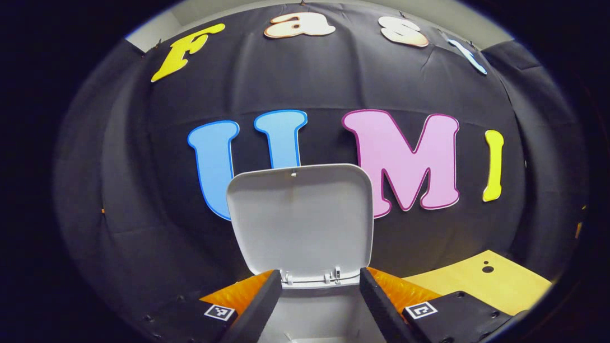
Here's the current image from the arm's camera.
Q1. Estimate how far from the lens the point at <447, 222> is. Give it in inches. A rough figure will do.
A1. 16 in

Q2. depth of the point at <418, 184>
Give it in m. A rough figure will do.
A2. 0.41 m

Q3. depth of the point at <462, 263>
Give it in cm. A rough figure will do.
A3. 42 cm

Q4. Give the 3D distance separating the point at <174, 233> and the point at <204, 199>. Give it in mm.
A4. 240 mm

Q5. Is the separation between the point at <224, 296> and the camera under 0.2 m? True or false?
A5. true

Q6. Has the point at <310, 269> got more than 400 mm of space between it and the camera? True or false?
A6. false

